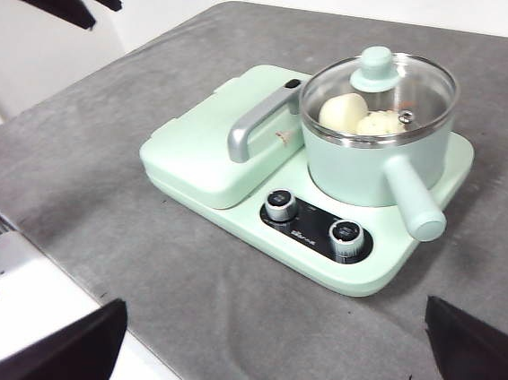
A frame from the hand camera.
**Going by the picture, should the lid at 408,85 be shifted left or right to make it more off-centre?**
Right

**If you stood beside the camera facing the same way as the lens, which side is the mint-green round steamer pot at 387,169 on, right or left?**
Right

